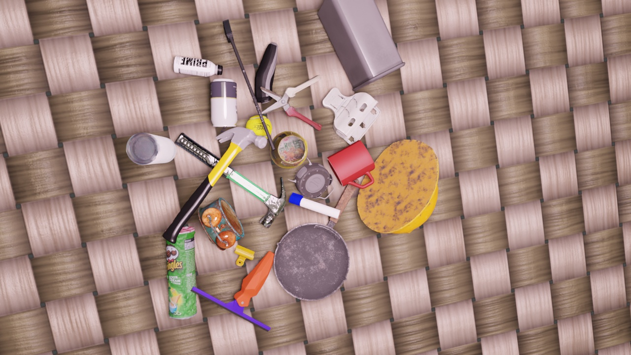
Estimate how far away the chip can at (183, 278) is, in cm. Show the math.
Edges: (183, 226), (187, 318)
Physical size parallel to the image plane ~ 23.1 cm
Size in the image = sqrt((187 - 183)**2 + (318 - 226)**2) = 92 px
Focal length ~ 450 px
Depth = focal length * physical size / size in the image = 450 * 23.1 / 92 = 113.0 cm
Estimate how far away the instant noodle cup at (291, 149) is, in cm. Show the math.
Edges: (270, 150), (307, 150)
Physical size parallel to the image plane ~ 9.4 cm
Size in the image = 307 - 270 = 37 px
Depth = focal length * physical size / size in the image = 450 * 9.4 / 37 = 114.3 cm
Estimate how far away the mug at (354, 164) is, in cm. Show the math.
Edges: (343, 148), (365, 188)
Physical size parallel to the image plane ~ 11.6 cm
Size in the image = sqrt((365 - 343)**2 + (188 - 148)**2) = 46 px
Depth = focal length * physical size / size in the image = 450 * 11.6 / 46 = 113.5 cm
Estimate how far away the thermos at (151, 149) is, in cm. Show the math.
Edges: (125, 148), (176, 148)
Physical size parallel to the image plane ~ 11.4 cm
Size in the image = 176 - 125 = 51 px
Depth = focal length * physical size / size in the image = 450 * 11.4 / 51 = 100.6 cm
